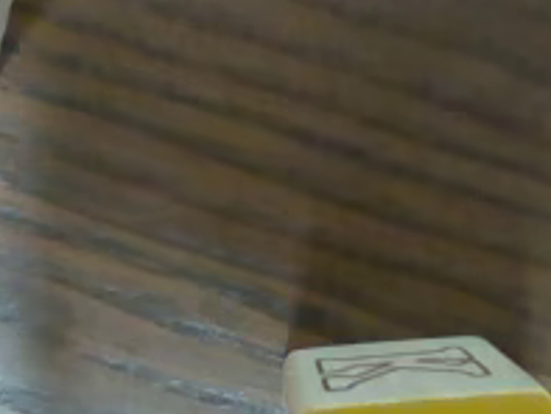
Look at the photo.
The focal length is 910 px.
Question: Compute the depth of point (510, 107) in camera coordinates. Use cm.
Answer: 12.6 centimetres

Question: So how far away from us is point (241, 407) in this picture in cm?
Answer: 12.7 centimetres

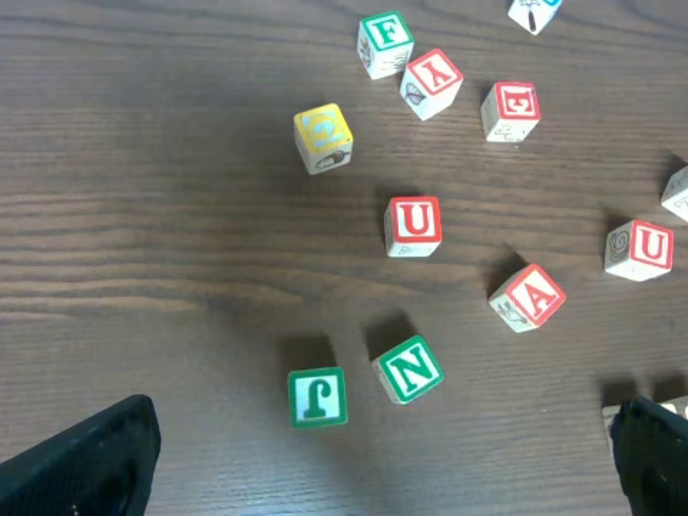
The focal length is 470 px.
Question: Compute the depth of point (672, 402) in camera coordinates. Use cm.
Answer: 28.3 centimetres

Question: So how far away from us is point (670, 432) in this picture in cm?
Answer: 7.2 centimetres

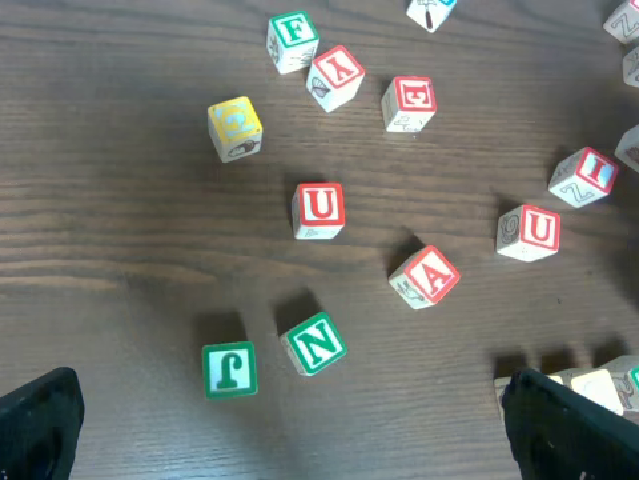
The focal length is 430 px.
Question: Compute the depth of point (396, 311) in camera coordinates. Use cm.
Answer: 31.1 centimetres

Question: So how far away from us is point (605, 232) in this picture in cm?
Answer: 36.7 centimetres

